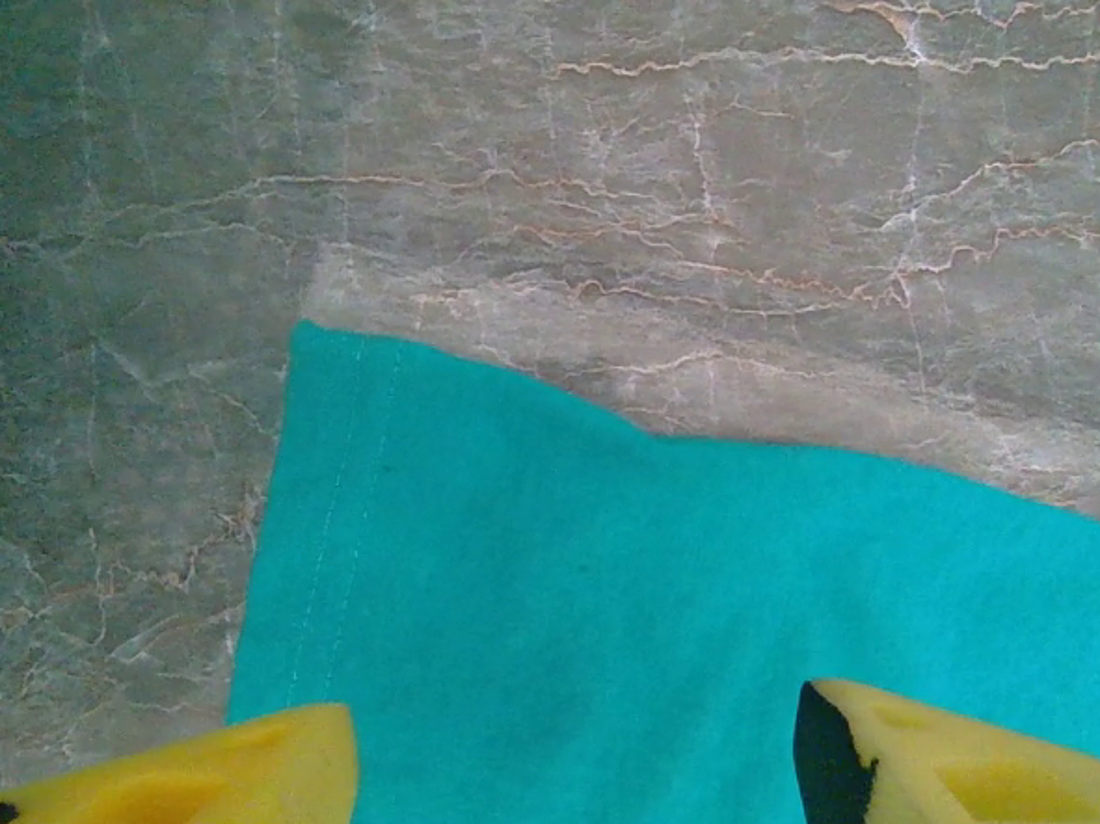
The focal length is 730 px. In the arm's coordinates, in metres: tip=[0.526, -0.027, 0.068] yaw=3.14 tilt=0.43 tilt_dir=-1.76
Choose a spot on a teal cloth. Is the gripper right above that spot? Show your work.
Teal cloth: pixel (566, 612)
Spot straight below the gripper: (555, 621)
Error right in the picture ~ 0.002 m
Error up in the picture ~ 0.001 m
Picture right, in the arm's axes = (cos(yaw), sin(yaw)) = (cos(3.14), sin(3.14)) = (-1.000, 0.002)
Picture up, in the arm's axes = (-sin(yaw), cos(yaw)) = (-0.002, -1.000)
Move = error right * picture right + error up * picture up = 0.002 * (-1.000, 0.002) + 0.001 * (-0.002, -1.000) = (-0.002, -0.001) m
Target = tip + move = (0.526, -0.027) + (-0.002, -0.001) = (0.524, -0.028) m
Length of the move = sqrt((-0.002)**2 + (-0.001)**2) = 0.002 m
Lined up (within 0.02 m)? 0.002 < 0.02, so yes
